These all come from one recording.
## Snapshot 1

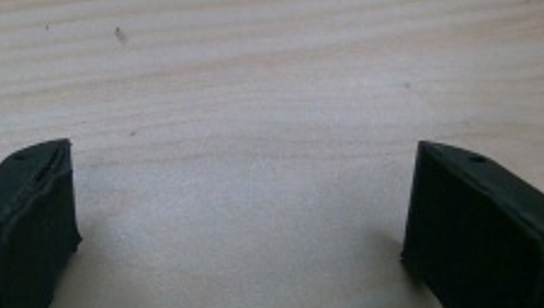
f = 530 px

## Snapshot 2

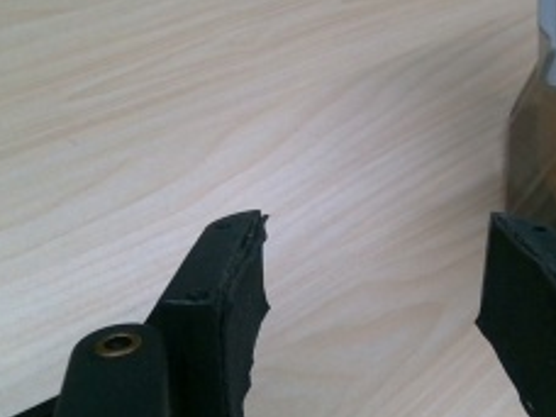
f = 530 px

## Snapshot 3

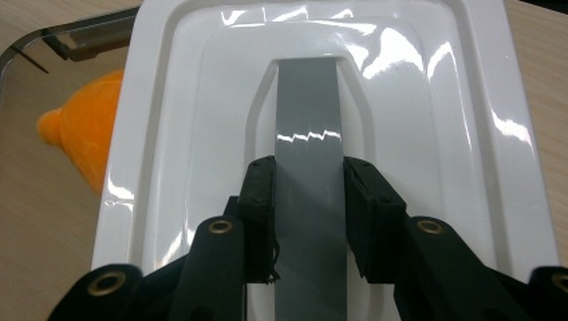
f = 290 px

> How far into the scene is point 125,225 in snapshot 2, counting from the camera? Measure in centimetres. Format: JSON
{"result_cm": 24.5}
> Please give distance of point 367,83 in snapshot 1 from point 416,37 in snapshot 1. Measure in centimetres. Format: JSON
{"result_cm": 2.1}
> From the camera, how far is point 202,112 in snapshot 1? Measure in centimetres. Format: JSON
{"result_cm": 12.0}
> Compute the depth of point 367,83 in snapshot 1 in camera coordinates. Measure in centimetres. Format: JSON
{"result_cm": 13.0}
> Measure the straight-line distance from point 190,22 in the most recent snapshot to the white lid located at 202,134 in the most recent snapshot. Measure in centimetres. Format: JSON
{"result_cm": 8.1}
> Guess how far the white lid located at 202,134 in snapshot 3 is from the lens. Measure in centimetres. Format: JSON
{"result_cm": 16.9}
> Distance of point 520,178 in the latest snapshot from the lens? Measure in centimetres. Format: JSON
{"result_cm": 12.0}
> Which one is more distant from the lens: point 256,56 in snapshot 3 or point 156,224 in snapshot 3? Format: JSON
{"result": "point 256,56 in snapshot 3"}
